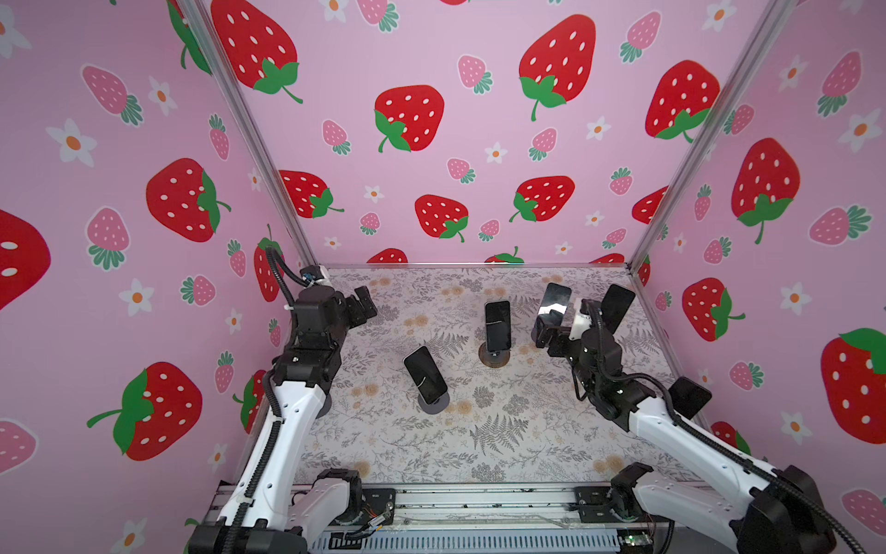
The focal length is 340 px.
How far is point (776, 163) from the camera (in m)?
0.713
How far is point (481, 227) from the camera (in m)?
1.155
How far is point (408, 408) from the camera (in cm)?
90.6
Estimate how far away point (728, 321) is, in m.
0.837
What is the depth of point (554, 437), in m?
0.855
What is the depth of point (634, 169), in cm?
99.1
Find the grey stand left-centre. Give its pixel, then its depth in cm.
(434, 407), 89.9 cm
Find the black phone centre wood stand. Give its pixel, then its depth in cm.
(498, 315), 90.9 cm
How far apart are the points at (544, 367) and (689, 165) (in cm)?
70.0
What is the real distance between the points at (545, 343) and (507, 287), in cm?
45.1
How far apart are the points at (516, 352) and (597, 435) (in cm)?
29.9
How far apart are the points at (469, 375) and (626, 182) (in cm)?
75.2
